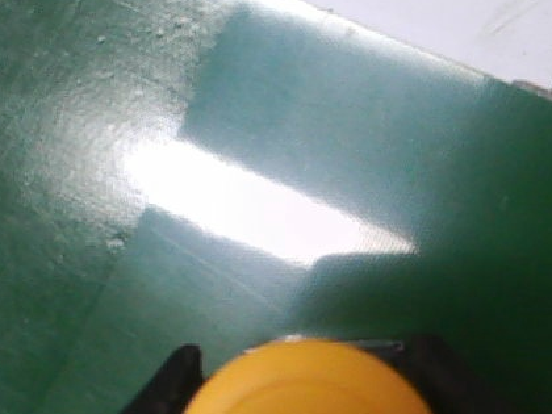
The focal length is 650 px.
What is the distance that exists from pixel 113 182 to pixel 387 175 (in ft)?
0.236

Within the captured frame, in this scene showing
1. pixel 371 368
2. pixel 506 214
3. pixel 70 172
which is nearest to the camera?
pixel 371 368

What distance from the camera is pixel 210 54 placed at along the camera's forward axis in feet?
0.569

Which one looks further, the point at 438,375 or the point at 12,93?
the point at 12,93

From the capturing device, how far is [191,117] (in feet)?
0.565

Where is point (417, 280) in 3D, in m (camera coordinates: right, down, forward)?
(0.035, 0.018, 0.157)

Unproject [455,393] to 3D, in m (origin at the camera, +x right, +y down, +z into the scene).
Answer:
(0.025, 0.026, 0.091)

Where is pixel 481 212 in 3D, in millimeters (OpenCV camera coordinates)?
(50, 1, 156)

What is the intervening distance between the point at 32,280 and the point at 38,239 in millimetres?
11

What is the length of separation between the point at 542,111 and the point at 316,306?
0.240ft

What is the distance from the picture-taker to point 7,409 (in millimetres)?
170

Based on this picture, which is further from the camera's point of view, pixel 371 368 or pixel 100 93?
pixel 100 93

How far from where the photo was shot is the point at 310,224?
0.536ft

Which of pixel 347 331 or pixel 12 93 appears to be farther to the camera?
pixel 12 93

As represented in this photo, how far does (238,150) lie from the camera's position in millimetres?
169

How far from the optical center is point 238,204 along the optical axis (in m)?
0.167

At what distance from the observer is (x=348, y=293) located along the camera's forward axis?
160 millimetres

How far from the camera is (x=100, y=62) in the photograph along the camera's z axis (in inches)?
7.03

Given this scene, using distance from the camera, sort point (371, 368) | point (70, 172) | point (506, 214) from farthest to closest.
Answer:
1. point (70, 172)
2. point (506, 214)
3. point (371, 368)

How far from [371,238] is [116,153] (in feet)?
0.234

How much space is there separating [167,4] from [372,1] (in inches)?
3.78

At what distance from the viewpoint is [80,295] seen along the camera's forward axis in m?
0.171
